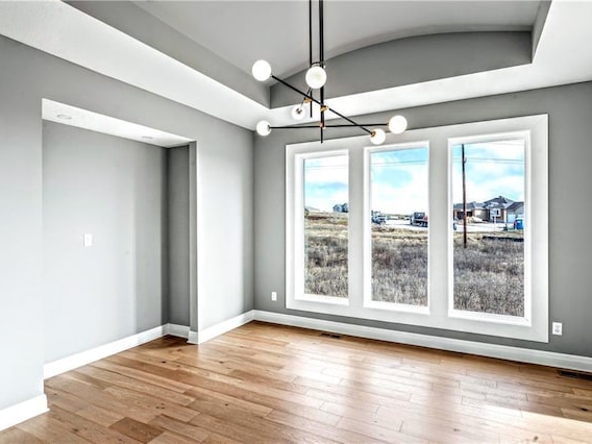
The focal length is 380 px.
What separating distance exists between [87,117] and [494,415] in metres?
3.87

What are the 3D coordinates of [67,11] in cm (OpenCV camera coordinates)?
(-136, -125, 220)

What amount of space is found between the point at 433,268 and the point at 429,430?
6.18ft

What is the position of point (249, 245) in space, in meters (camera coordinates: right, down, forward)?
(-0.63, 0.32, 5.06)

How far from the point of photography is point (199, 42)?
126 inches

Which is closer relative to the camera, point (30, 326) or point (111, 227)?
point (30, 326)

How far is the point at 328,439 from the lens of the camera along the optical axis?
7.75 ft

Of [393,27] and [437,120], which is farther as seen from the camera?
[437,120]

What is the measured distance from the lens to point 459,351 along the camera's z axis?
3.88 metres

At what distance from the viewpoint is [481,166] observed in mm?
3921

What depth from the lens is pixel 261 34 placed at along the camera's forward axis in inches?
129

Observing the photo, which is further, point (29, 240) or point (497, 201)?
point (497, 201)

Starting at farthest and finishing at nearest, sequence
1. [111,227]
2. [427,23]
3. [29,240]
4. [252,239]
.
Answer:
[252,239] → [111,227] → [427,23] → [29,240]

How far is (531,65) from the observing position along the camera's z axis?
304cm

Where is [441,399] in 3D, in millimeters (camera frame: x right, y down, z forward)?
(1094, 1340, 2868)

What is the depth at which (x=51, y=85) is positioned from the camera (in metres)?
2.70

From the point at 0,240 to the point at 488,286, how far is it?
4206 millimetres

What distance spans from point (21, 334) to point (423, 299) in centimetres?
369

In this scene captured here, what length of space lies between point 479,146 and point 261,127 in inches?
95.4

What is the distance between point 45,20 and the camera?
2267mm

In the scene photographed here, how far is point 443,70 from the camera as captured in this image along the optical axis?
3313mm

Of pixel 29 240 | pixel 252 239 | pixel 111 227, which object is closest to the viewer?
pixel 29 240

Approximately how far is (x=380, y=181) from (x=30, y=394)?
3774 mm
